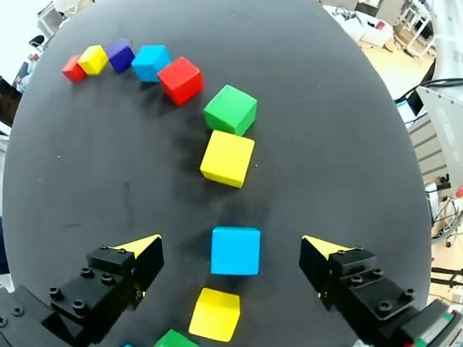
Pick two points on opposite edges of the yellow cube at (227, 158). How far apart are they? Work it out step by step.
Physical size: about 3.0 cm
Endpoints: (206, 152), (248, 164)
Size in pixels = sqrt((248 - 206)^2 + (164 - 152)^2) = 44 px
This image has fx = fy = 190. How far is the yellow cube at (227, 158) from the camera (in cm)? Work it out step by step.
Depth = focal length * physical size / size in pixels = 190 * 3.0 / 44 = 13.0 cm
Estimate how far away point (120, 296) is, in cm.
5.2
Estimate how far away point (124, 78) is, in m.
0.190
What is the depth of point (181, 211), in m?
0.150
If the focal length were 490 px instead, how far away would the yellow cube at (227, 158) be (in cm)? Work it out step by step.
Depth = focal length * physical size / size in pixels = 490 * 3.0 / 44 = 33.4 cm
